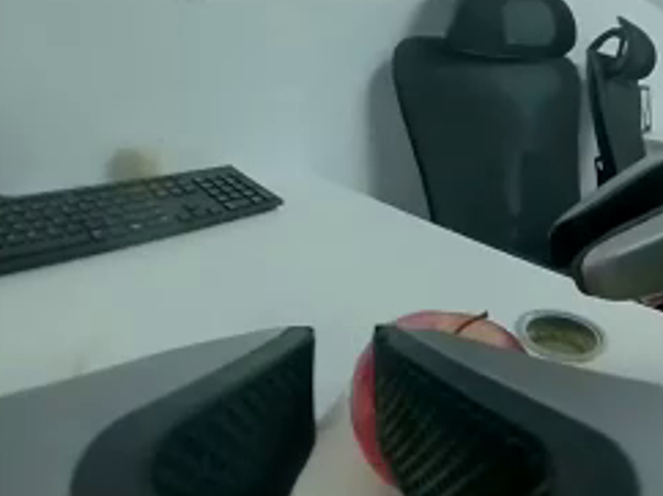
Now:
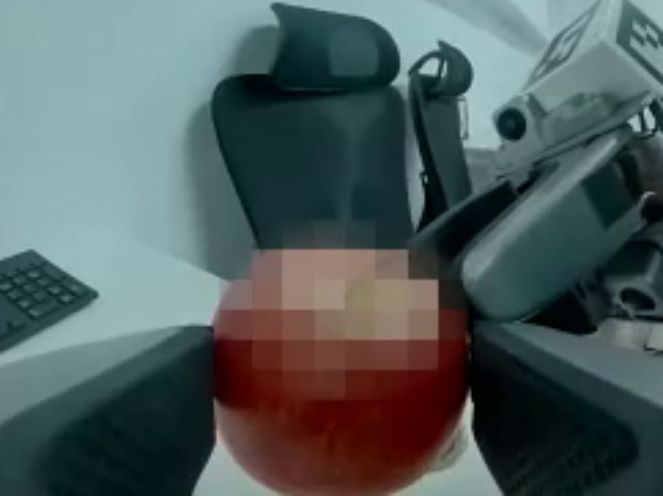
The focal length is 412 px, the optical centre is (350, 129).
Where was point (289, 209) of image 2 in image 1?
[456, 168]
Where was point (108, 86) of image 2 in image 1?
[304, 38]
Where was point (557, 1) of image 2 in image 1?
out of view
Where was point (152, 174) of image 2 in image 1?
[337, 119]
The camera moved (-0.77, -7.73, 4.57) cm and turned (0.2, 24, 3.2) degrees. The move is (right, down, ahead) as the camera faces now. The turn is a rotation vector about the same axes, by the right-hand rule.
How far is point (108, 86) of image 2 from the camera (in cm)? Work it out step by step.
Match in image 1: (304, 38)
Lens distortion: too large to triangulate
Depth by eye ≈ 55.1 cm
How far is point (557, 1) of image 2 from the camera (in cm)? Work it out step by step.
Match in image 1: out of view, so can't triangulate
Depth by eye ≈ 372.9 cm
